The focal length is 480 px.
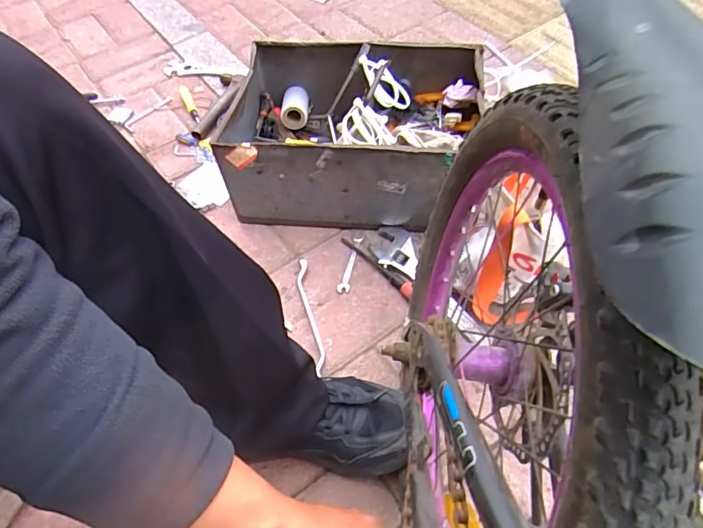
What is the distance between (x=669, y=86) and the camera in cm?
18.9

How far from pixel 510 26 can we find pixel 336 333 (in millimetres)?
827

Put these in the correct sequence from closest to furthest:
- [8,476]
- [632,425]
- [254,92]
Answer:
1. [632,425]
2. [8,476]
3. [254,92]

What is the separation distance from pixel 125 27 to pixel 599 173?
134.3 centimetres

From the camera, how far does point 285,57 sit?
86.8 centimetres

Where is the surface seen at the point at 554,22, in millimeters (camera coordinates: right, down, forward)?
(435, -516, 1035)

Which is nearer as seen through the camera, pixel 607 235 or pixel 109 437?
pixel 607 235

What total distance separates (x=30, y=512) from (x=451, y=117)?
80.7cm

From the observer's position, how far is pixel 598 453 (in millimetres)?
205

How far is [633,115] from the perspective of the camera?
0.192 m

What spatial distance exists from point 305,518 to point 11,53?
339 millimetres

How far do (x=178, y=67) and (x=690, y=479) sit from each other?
1169mm

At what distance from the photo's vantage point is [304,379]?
50.8 centimetres

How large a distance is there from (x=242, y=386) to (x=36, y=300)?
20.5 centimetres

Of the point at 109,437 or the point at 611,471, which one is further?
the point at 109,437

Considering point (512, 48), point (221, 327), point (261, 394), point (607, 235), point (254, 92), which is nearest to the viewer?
point (607, 235)

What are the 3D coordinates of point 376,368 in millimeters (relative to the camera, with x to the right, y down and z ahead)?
(35, 143, 662)

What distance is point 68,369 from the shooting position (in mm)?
267

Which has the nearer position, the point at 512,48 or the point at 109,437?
the point at 109,437

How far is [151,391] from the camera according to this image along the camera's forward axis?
293 mm

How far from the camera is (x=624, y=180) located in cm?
18.0

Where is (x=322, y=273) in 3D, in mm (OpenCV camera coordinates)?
(-46, 15, 765)

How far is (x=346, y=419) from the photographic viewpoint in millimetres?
540
